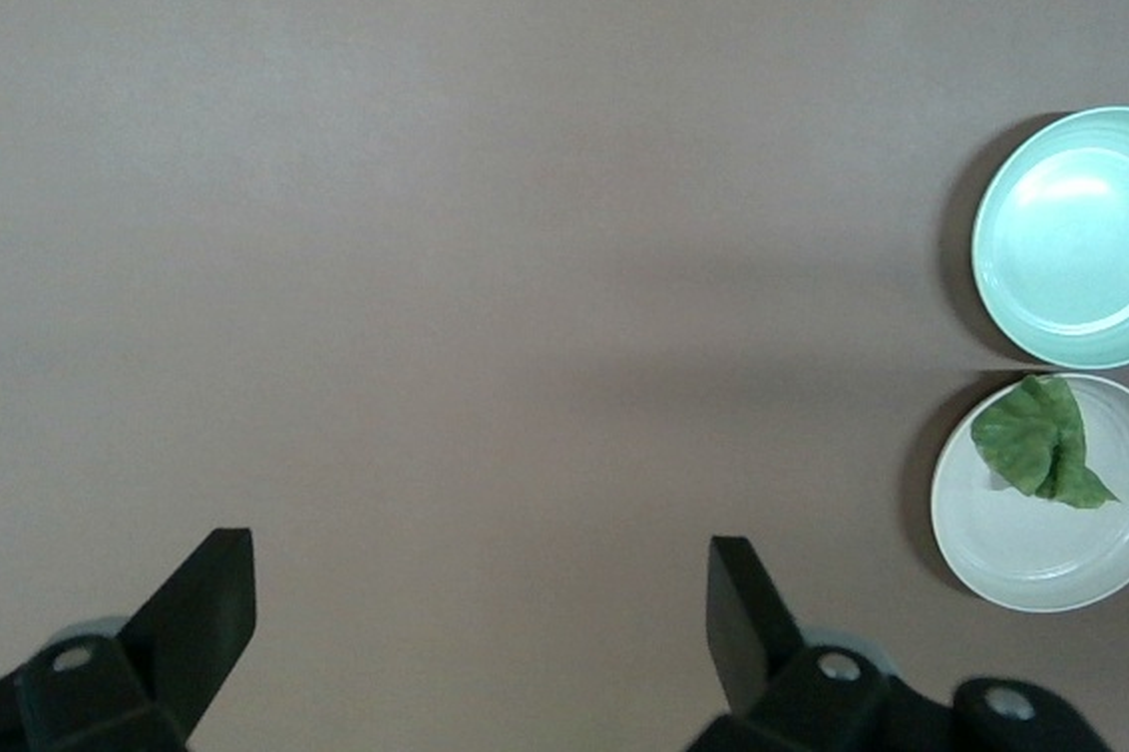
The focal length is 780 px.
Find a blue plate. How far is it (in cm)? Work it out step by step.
Position in the image: (1068, 234)
Endpoints: (1067, 116), (1067, 366)
Apparent size = 366 - 116 = 250 px
Actual size ~ 19.0 cm
Depth = focal length * actual size / apparent size = 780 * 19.0 / 250 = 59.3 cm
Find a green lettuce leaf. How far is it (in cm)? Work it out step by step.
Position in the image: (1028, 437)
Endpoints: (1012, 392), (1057, 499)
Apparent size = sqrt((1057 - 1012)**2 + (499 - 392)**2) = 116 px
Actual size ~ 9.4 cm
Depth = focal length * actual size / apparent size = 780 * 9.4 / 116 = 63.2 cm
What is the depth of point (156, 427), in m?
0.61
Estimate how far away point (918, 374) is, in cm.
61.9
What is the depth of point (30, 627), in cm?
63.6
